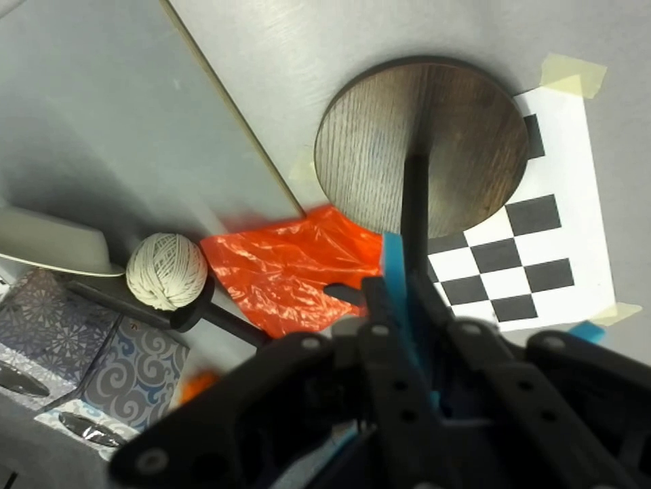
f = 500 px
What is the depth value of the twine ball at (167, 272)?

47.9 centimetres

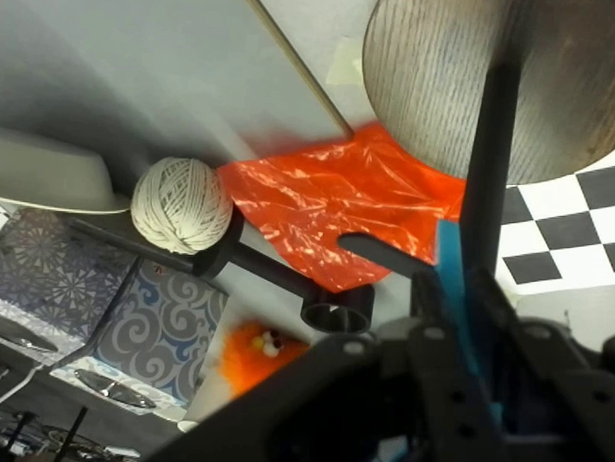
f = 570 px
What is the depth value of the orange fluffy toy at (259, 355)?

67.5 centimetres

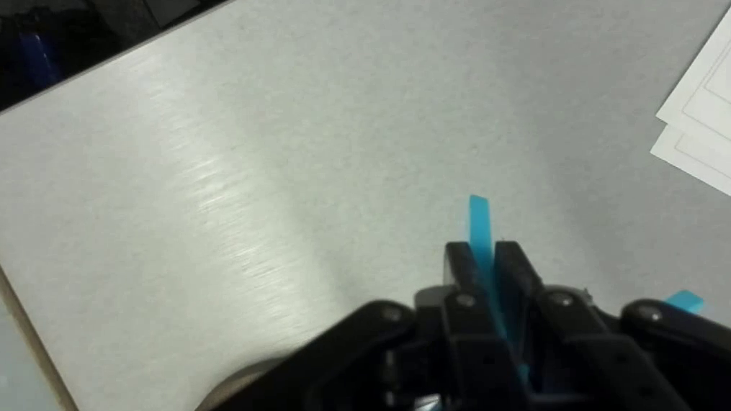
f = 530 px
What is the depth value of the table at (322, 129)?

29.1 centimetres

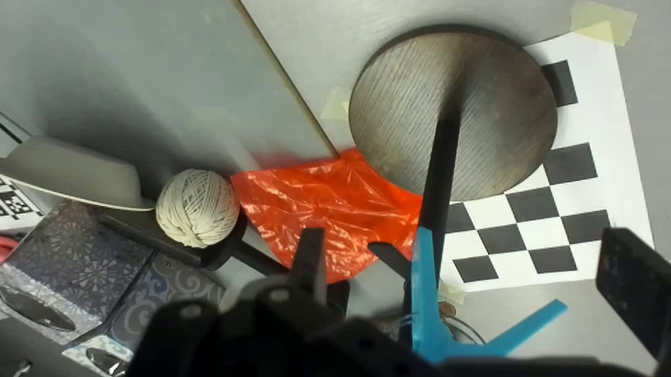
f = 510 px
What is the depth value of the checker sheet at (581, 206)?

44.5 centimetres

